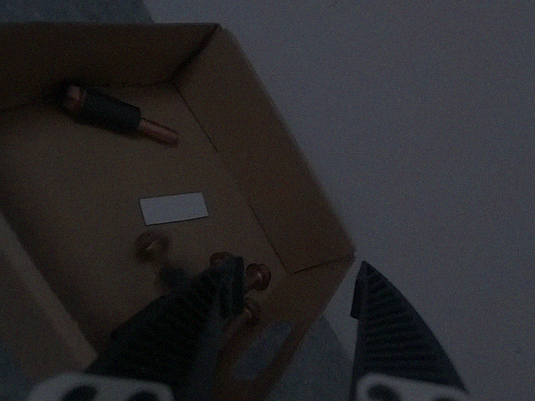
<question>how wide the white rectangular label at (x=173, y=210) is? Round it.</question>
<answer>2 cm</answer>
